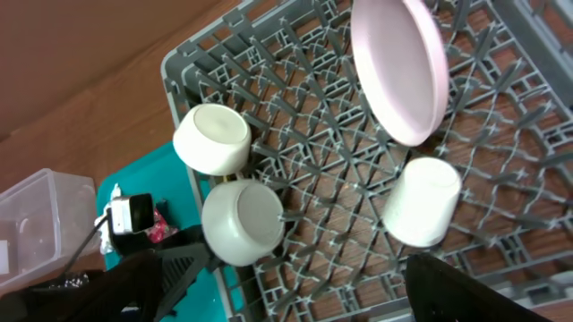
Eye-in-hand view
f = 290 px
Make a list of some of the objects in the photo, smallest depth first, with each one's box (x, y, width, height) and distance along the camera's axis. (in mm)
white cup: [381, 157, 81, 91], 301 mm
pink plate: [351, 0, 98, 146], 334 mm
white cup: [173, 104, 79, 72], 401 mm
gray plastic dish rack: [161, 0, 412, 321], 485 mm
teal mat: [97, 143, 130, 179], 577 mm
clear plastic container: [0, 169, 96, 123], 683 mm

